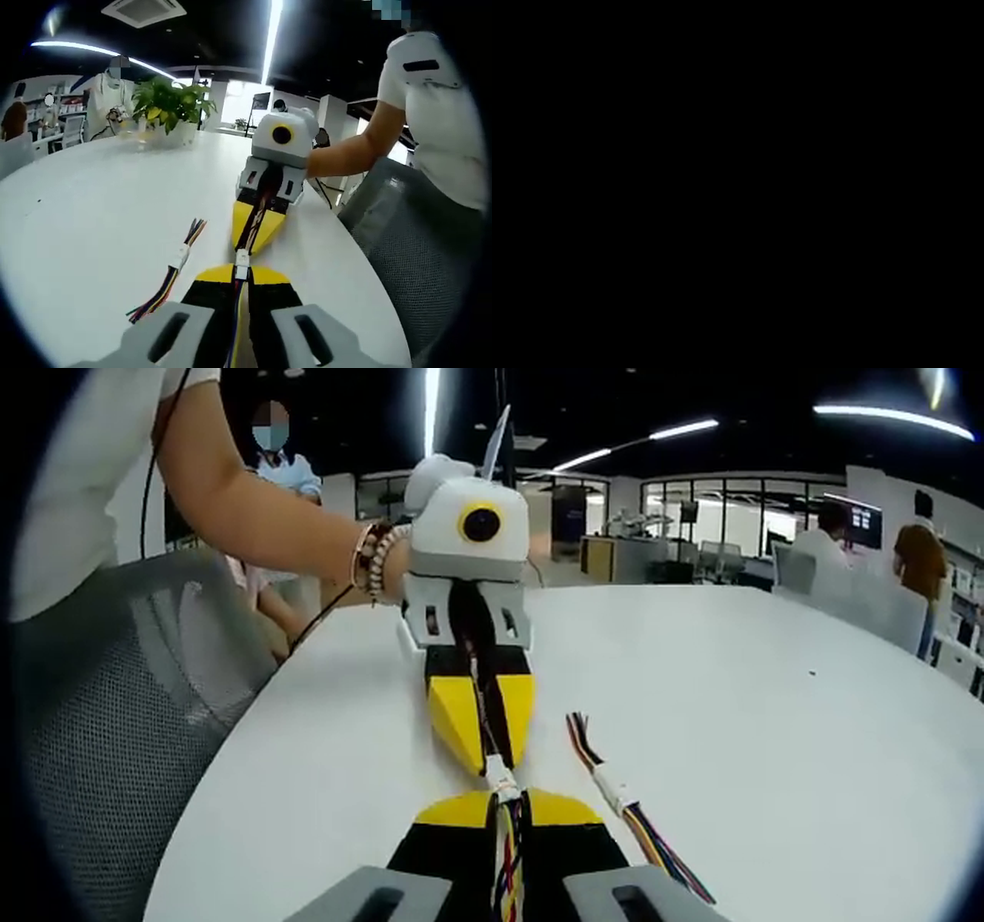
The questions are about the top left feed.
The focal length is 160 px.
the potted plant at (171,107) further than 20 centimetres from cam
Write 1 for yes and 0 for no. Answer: 1
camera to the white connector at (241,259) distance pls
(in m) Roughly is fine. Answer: 0.13 metres, roughly.
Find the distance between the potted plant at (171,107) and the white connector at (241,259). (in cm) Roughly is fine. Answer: It comes to 60 centimetres.
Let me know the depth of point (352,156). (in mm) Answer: Roughly 288 millimetres from the viewpoint.
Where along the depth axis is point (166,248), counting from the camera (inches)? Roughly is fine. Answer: The depth is 6 inches.
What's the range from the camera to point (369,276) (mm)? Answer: Estimated at 144 millimetres.
